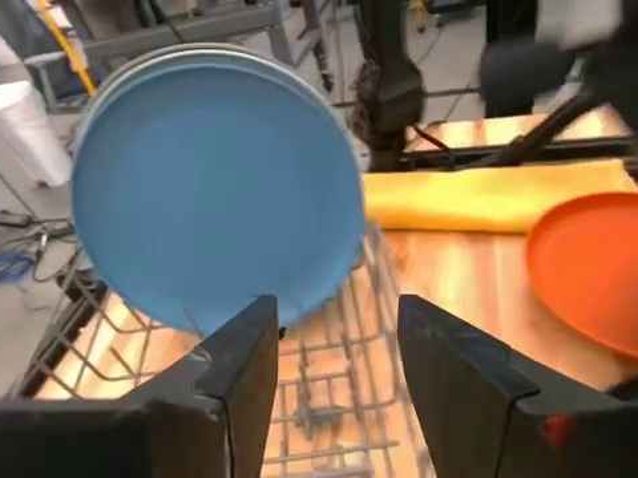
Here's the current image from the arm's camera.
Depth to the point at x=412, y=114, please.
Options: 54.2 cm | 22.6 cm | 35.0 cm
54.2 cm
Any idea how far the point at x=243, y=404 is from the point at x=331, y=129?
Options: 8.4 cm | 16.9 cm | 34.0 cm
34.0 cm
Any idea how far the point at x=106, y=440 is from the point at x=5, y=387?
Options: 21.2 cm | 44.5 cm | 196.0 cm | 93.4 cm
196.0 cm
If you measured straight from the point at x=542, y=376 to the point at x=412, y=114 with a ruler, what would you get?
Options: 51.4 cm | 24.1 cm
51.4 cm
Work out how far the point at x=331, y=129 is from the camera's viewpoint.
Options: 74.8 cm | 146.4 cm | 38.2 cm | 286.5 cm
38.2 cm
